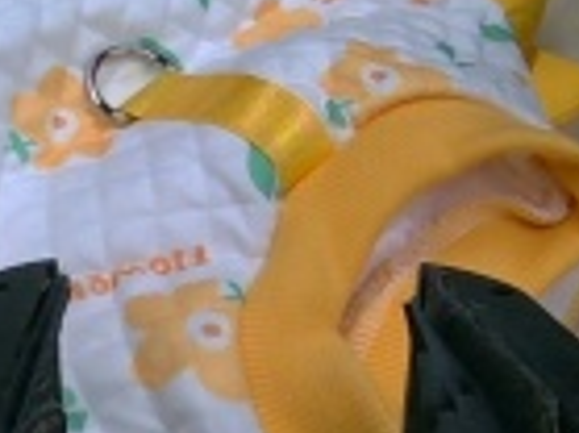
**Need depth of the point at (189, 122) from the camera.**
approx. 0.197 m

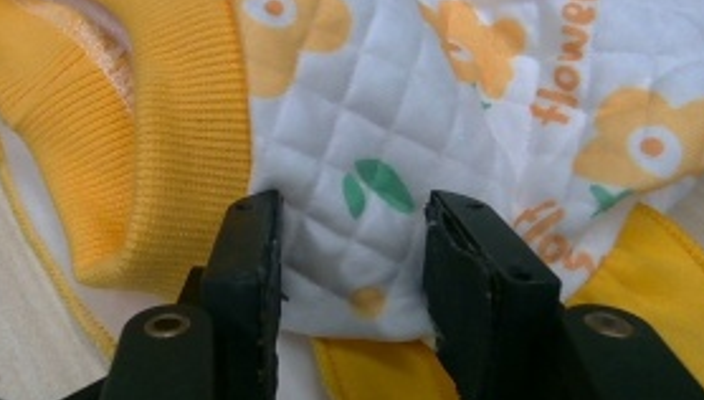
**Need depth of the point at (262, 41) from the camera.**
approx. 0.087 m

